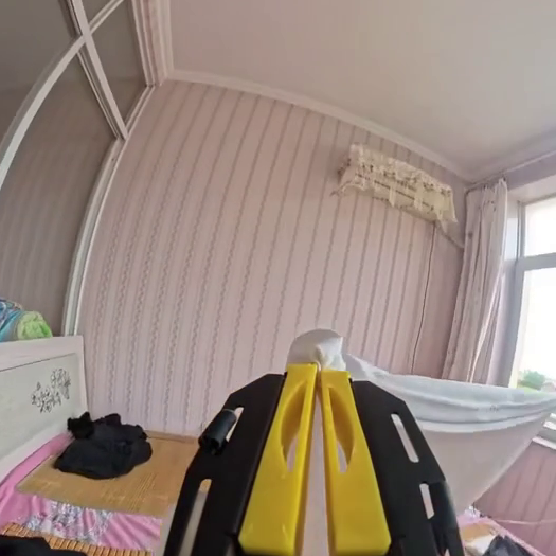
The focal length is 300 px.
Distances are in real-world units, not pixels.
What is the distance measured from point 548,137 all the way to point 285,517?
9.572 ft

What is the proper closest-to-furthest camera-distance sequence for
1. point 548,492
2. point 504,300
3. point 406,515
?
point 406,515, point 548,492, point 504,300

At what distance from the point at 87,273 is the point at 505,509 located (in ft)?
10.533

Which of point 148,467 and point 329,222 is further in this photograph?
point 329,222

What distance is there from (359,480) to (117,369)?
2.088m

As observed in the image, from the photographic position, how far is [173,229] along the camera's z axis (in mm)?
1975

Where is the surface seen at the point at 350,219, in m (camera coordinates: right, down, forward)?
(0.524, -0.450, 2.223)

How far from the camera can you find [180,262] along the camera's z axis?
1953 millimetres

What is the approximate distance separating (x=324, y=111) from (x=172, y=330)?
6.616 feet

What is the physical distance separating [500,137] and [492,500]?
2818 mm

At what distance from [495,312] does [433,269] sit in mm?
626

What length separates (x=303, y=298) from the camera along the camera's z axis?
2.069m

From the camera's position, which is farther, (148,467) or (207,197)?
(207,197)

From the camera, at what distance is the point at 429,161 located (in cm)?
246.7

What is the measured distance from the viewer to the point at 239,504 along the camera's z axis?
57 mm

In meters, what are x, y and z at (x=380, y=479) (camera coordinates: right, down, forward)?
(0.026, 0.050, 0.060)

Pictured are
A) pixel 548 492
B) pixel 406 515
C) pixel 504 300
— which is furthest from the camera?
pixel 504 300

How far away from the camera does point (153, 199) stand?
6.494 ft

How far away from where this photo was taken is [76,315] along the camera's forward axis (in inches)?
67.74

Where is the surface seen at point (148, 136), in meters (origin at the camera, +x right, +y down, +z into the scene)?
(-0.946, -1.074, 2.040)

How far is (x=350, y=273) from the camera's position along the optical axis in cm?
215.8

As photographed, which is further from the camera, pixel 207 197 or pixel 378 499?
pixel 207 197

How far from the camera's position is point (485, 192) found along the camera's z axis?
2.255 metres
